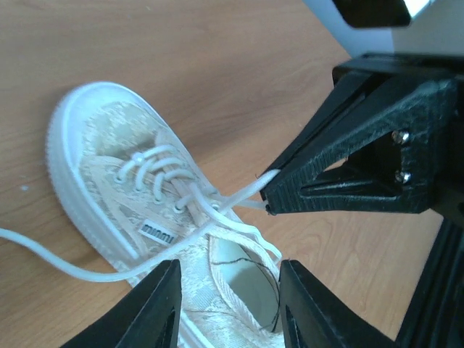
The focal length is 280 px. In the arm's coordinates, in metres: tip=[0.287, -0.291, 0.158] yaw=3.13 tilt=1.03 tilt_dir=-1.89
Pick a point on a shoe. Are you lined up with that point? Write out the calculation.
Shoe: at (131, 188)
Where the gripper would land, going straight down: (141, 310)
Gap right in the image ~ -0.028 m
Gap up in the image ~ 0.074 m
Image right, in the arm's axes = (cos(yaw), sin(yaw)) = (cos(3.13), sin(3.13)) = (-1.000, 0.012)
Image up, in the arm's axes = (-sin(yaw), cos(yaw)) = (-0.012, -1.000)
Move = gap right * image right + gap up * image up = -0.028 * (-1.000, 0.012) + 0.074 * (-0.012, -1.000) = (0.027, -0.074) m
Target = tip + move = (0.287, -0.291) + (0.027, -0.074) = (0.314, -0.365) m
Distance to move = sqrt(0.027**2 + (-0.074)**2) = 0.079 m
Lined up (within 0.02 m)? 0.079 >= 0.02, so no
